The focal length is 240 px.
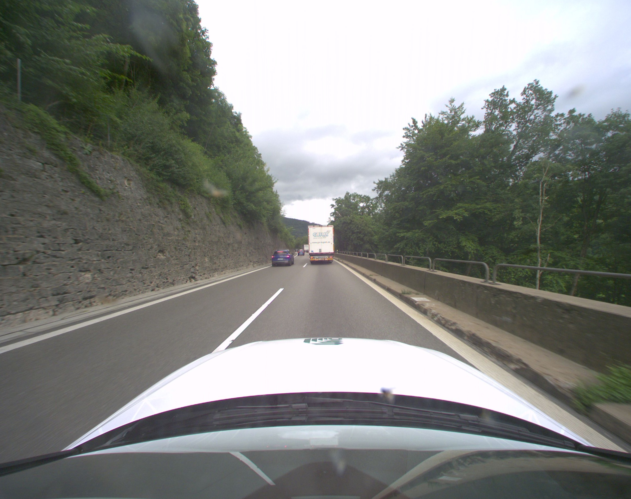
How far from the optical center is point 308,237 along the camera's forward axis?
2293 centimetres

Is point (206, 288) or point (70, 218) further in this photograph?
point (206, 288)

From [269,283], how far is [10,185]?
777 centimetres

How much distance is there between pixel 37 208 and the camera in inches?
224

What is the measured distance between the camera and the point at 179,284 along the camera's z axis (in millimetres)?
10138

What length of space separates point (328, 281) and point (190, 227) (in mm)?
7739

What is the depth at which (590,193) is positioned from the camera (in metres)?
25.0

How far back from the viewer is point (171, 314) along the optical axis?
575 centimetres

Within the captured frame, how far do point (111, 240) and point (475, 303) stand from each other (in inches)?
402

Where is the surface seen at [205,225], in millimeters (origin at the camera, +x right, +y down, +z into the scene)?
(-6817, -1305, 14017)

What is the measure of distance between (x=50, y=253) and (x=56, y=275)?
1.78ft

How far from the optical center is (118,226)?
7.93 meters

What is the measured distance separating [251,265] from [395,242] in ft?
58.1

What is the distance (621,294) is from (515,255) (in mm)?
18592

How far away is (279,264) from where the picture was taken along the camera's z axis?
2157 cm

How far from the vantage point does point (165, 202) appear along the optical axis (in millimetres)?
10594

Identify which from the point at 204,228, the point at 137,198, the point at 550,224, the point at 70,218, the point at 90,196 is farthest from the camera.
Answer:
the point at 550,224

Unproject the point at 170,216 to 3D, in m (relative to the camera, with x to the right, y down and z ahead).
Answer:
(-6.89, -1.43, 10.90)

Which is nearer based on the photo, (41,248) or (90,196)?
(41,248)

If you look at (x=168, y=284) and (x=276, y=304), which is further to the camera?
(x=168, y=284)

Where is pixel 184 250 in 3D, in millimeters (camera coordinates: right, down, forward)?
(-6450, 128, 11217)

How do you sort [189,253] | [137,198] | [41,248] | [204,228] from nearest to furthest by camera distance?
[41,248], [137,198], [189,253], [204,228]

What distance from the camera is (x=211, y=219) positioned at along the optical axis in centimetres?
1503
